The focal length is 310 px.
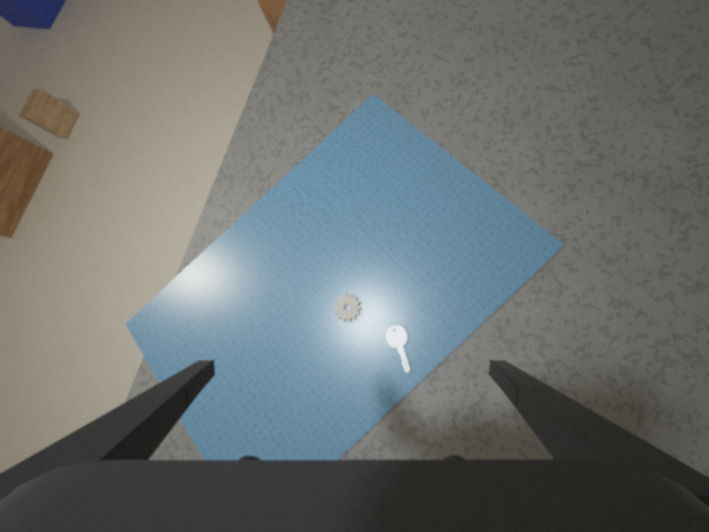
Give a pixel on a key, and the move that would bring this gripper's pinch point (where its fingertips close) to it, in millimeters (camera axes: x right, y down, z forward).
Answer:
(398,343), offset (49, 44, 215)

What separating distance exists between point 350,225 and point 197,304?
0.728 ft

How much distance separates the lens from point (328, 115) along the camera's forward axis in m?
0.429

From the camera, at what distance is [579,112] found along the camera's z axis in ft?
1.187

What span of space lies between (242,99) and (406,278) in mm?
1747

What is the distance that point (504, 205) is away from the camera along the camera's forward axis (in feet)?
1.156

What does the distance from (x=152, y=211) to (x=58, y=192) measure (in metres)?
0.687

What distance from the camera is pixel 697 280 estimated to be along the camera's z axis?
302 mm

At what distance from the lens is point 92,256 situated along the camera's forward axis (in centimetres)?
164.0

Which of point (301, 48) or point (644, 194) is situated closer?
point (644, 194)

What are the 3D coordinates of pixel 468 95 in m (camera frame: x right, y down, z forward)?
(0.144, -0.216, 0.395)

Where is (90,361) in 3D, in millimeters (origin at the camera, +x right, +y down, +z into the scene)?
(-1276, 463, 1498)

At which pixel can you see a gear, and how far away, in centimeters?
[342,305], 35.5 centimeters

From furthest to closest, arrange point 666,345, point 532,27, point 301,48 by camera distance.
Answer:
point 301,48 > point 532,27 > point 666,345

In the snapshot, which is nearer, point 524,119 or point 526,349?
point 526,349

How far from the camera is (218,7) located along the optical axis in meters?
1.882

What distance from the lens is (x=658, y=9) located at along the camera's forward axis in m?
0.371

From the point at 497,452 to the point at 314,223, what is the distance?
0.317 m

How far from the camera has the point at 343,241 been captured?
381mm
